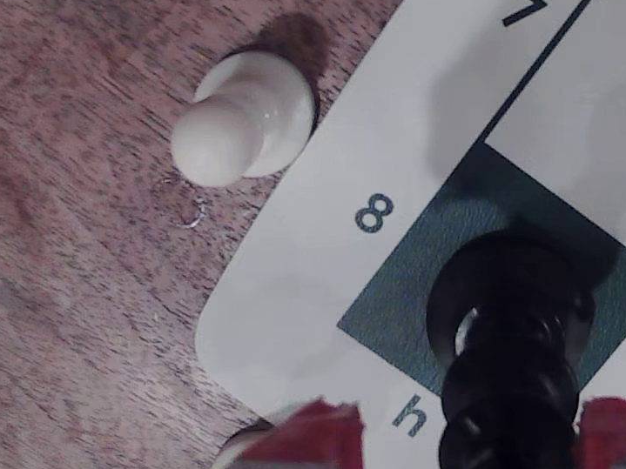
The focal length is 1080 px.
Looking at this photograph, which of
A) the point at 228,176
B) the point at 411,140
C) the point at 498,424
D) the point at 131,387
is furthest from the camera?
the point at 131,387

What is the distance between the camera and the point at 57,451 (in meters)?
0.180

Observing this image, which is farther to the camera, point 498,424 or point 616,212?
point 616,212

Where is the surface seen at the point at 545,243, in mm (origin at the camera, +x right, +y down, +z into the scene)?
(33, 1, 153)

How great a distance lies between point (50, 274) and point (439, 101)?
0.226 ft

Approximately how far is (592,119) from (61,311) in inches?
3.52

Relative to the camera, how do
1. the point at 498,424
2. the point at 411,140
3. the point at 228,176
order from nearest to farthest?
the point at 498,424 < the point at 228,176 < the point at 411,140

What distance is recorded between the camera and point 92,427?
17.7 centimetres

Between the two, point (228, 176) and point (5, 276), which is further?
point (5, 276)

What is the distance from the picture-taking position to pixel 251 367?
0.166 metres

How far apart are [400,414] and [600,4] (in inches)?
2.71

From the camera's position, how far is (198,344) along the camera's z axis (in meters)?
0.167

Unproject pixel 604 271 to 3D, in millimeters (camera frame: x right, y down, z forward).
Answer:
(42, 6, 153)

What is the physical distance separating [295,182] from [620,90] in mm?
48

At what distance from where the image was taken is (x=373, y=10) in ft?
0.491

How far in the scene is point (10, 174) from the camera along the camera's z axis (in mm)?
166

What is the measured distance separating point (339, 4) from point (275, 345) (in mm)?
52

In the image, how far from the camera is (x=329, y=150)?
0.507ft

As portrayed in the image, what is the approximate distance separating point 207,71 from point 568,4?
5.3cm

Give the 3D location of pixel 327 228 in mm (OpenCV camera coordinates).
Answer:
(2, -1, 158)

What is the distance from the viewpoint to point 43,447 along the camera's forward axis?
180mm

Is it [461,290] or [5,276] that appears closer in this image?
[461,290]

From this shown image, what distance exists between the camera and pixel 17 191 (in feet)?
0.546
